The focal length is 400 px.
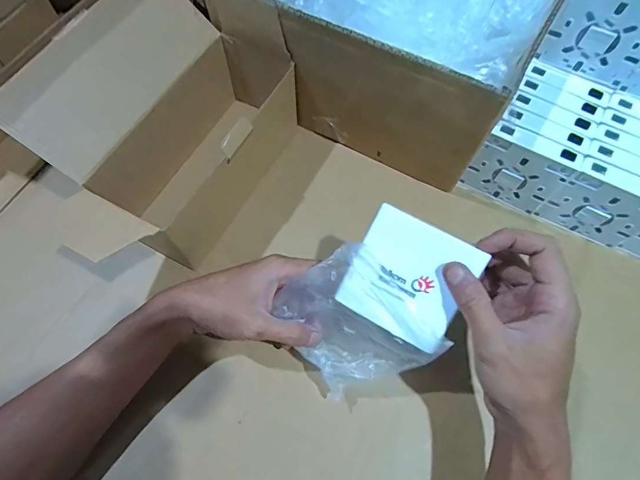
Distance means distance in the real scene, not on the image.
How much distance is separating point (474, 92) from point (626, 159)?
17.0 cm

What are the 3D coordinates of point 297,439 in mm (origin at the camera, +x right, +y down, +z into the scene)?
(-20, 178, 346)

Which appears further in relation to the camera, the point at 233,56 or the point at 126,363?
the point at 233,56

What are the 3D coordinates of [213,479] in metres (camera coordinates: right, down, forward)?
(-0.092, 0.206, 0.330)

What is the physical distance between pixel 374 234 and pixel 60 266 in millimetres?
330

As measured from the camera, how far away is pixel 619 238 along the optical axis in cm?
41.6

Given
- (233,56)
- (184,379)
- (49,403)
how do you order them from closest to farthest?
(49,403) → (184,379) → (233,56)

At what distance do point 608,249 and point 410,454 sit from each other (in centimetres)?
30.0

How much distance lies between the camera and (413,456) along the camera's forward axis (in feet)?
1.111

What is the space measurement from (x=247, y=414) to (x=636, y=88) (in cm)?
47.9

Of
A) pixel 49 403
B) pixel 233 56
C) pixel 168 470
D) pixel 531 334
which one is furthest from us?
pixel 233 56

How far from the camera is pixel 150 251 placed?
409 mm

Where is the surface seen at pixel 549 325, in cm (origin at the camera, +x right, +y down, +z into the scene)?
(14.7, 5.5, 25.8)

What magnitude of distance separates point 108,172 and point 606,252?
50.8 cm

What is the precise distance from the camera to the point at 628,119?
15.49 inches

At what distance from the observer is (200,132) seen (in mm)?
455

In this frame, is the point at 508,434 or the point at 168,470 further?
the point at 168,470

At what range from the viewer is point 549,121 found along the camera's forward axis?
39.2 centimetres

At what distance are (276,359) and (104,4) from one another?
35.9 cm

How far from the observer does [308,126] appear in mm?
475

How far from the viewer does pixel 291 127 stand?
468mm

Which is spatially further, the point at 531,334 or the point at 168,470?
the point at 168,470

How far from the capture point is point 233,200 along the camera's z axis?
1.395 ft
